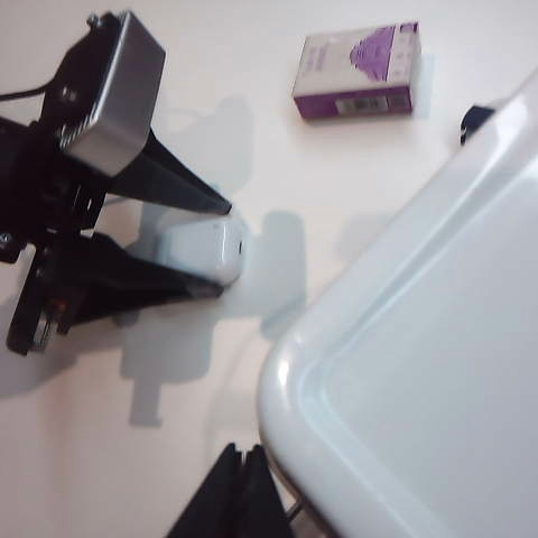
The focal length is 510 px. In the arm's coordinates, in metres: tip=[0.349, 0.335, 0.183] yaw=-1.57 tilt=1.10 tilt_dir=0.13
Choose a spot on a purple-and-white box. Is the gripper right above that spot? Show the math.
Purple-and-white box: pixel (356, 71)
Spot straight below the gripper: (359, 527)
Gap right in the picture ≈ 0.015 m
Gap up in the picture ≈ 0.248 m
Picture right, in the arm's axes = (cos(yaw), sin(yaw)) = (cos(-1.57), sin(-1.57)) = (0.001, -1.000)
Picture up, in the arm's axes = (-sin(yaw), cos(yaw)) = (1.000, 0.001)
Move = gap right × picture right + gap up × picture up = 0.015 × (0.001, -1.000) + 0.248 × (1.000, 0.001) = (0.248, -0.015) m
New position = tip + move = (0.349, 0.335) + (0.248, -0.015) = (0.597, 0.320) m
Distance to move = √(0.248² + (-0.015)²) = 0.248 m
Lined up (within 0.02 m)? 0.248 ≥ 0.02, so no
